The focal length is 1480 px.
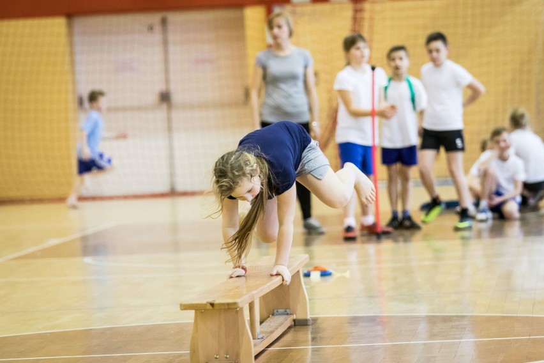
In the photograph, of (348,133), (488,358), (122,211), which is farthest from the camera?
(122,211)

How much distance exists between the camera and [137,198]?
22.3 metres

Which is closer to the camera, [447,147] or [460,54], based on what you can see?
[447,147]

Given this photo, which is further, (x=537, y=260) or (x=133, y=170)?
(x=133, y=170)

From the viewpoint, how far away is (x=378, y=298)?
26.7 feet

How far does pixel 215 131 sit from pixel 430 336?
53.5ft

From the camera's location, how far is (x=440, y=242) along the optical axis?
38.0 feet

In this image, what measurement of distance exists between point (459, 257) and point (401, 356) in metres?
4.43

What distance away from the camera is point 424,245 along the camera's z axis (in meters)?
11.4

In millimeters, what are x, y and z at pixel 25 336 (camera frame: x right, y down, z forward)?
(-1212, 763, 7297)

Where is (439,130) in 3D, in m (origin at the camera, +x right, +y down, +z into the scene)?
(1.45, -0.45, 12.85)

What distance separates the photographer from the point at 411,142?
12.7m

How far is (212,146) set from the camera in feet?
74.6

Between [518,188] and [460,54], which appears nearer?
[518,188]

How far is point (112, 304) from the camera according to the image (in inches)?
337

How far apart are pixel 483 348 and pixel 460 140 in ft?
22.4

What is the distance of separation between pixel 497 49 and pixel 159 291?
501 inches

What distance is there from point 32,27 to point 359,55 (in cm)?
1135

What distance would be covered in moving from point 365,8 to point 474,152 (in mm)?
2581

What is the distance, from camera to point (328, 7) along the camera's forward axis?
2114 centimetres

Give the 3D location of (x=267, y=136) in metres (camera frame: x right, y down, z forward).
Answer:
(-0.02, -0.21, 6.87)

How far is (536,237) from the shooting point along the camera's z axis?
38.0ft

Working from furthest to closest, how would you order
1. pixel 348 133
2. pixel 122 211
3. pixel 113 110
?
1. pixel 113 110
2. pixel 122 211
3. pixel 348 133
